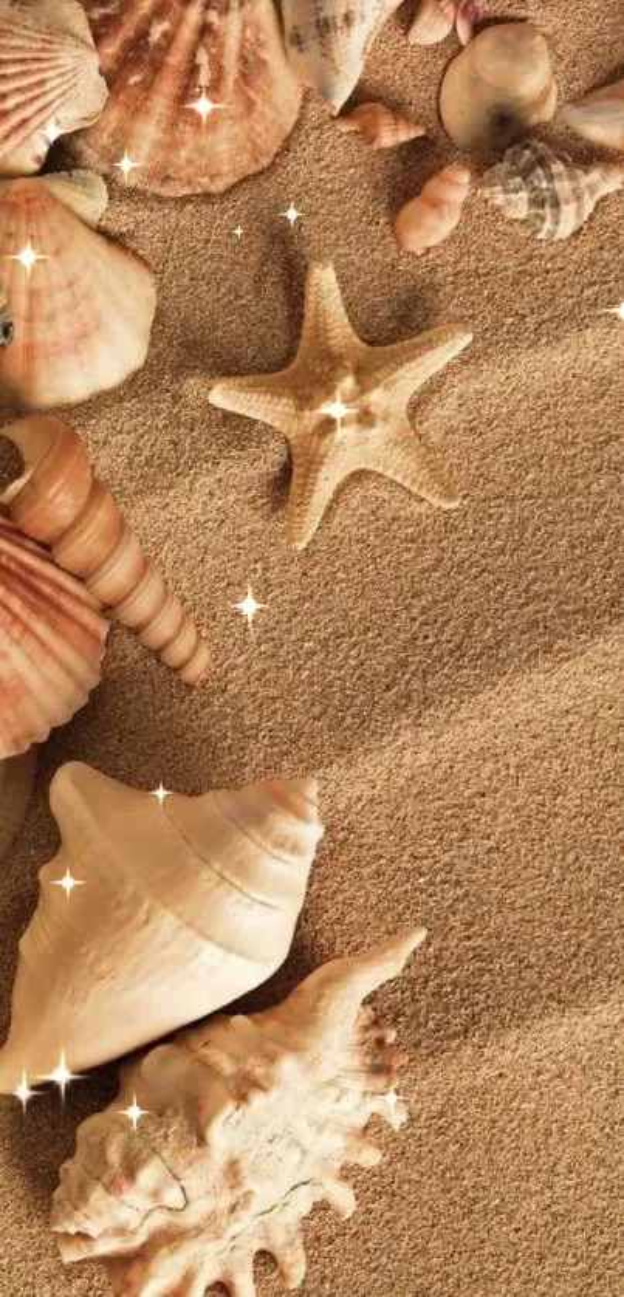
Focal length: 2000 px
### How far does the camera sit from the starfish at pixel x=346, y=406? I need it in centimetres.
58.8 centimetres

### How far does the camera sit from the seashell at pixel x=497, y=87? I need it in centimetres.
59.7 centimetres

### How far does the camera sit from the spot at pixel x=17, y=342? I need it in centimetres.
58.3 centimetres

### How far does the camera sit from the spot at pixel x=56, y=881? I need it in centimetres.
56.6 centimetres

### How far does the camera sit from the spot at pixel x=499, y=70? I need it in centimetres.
59.5 centimetres

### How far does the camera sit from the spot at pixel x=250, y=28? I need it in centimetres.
59.2 centimetres

